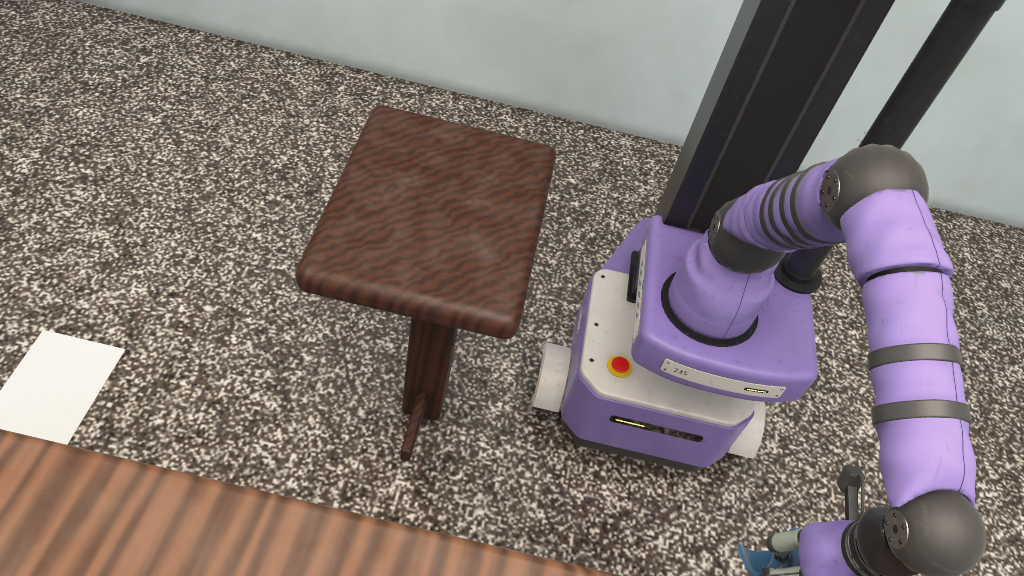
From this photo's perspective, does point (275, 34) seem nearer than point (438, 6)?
No

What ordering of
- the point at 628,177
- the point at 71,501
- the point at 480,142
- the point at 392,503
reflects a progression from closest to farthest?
1. the point at 71,501
2. the point at 480,142
3. the point at 392,503
4. the point at 628,177

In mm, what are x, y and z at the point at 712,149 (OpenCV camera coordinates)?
(322, -223, 1299)

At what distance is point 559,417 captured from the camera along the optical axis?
5.555ft

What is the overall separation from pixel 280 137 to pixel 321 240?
1.067 metres

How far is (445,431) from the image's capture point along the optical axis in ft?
5.349

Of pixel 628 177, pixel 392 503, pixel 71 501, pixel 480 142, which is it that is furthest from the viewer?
pixel 628 177

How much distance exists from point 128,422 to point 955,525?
1.403 m

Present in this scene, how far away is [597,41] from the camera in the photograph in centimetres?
213.0

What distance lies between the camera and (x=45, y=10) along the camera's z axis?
227.2 cm

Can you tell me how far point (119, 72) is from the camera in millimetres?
2157

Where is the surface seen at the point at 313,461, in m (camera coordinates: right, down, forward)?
(-0.380, 0.332, 1.545)

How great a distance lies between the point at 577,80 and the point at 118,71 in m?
1.235

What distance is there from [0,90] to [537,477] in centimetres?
166.5

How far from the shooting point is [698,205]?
1.389 metres

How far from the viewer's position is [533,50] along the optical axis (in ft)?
7.165

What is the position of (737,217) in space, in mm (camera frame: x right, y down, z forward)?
(306, -96, 1096)

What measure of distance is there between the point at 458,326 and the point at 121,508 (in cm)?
51.4

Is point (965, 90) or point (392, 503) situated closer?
point (392, 503)

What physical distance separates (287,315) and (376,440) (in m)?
0.360

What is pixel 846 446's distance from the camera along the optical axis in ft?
5.778

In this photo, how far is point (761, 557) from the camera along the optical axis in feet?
3.163

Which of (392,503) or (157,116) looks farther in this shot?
(157,116)
